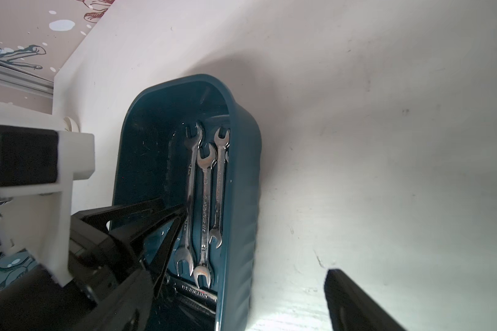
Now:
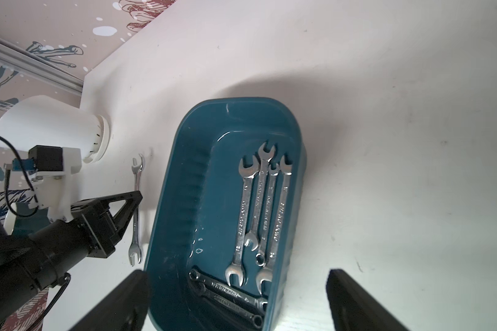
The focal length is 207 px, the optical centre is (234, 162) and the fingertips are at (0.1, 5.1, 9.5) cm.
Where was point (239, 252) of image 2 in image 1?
[205, 250]
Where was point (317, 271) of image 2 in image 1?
[277, 268]
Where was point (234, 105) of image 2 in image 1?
[176, 91]
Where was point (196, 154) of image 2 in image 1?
[151, 150]
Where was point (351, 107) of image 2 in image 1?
[305, 82]
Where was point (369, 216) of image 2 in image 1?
[328, 204]
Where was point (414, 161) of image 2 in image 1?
[372, 136]
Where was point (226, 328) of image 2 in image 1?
out of view
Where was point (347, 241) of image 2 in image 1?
[306, 233]
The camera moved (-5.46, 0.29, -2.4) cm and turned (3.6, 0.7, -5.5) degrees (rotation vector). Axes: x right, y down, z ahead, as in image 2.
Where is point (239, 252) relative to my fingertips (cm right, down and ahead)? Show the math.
Same point in image 1: (205, 250)
Lens distortion: small
Corrected for the turn = (205, 250) rotated by (-3.6, -0.7, 5.5) degrees = (192, 263)
Shift in x = 192 - 239 = -47 px
Pixels from centre = 192 - 234 = -42 px
Depth = (focal length × move right - pixels from centre × move ahead) / shift = (207 × (-5.46) - (-42) × (-2.4)) / (-47) = (-1130.22 - 100.8) / (-47) = -1231.02 / (-47) = 26.2 cm
Right of the camera ≈ 0.6 cm
Down from the camera ≈ 10.6 cm
From the fingertips = (right, down, depth) - fingertips = (0.6, 10.6, 26.2) - (0.1, 5.1, 9.5) = (0.5, 5.5, 16.7) cm
Between the fingers? no
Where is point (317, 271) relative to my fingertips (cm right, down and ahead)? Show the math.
Same point in image 1: (277, 268)
Lens distortion: small
Corrected for the turn = (277, 268) rotated by (-3.6, -0.7, 5.5) degrees = (265, 288)
Shift in x = 265 - 317 = -52 px
Pixels from centre = 265 - 234 = 31 px
Depth = (focal length × move right - pixels from centre × move ahead) / shift = (207 × (-5.46) - 31 × (-2.4)) / (-52) = (-1130.22 - (-74.4)) / (-52) = -1055.82 / (-52) = 20.3 cm
Right of the camera ≈ 8.1 cm
Down from the camera ≈ 10.1 cm
From the fingertips = (right, down, depth) - fingertips = (8.1, 10.1, 20.3) - (0.1, 5.1, 9.5) = (8.0, 5.0, 10.8) cm
Between the fingers? no
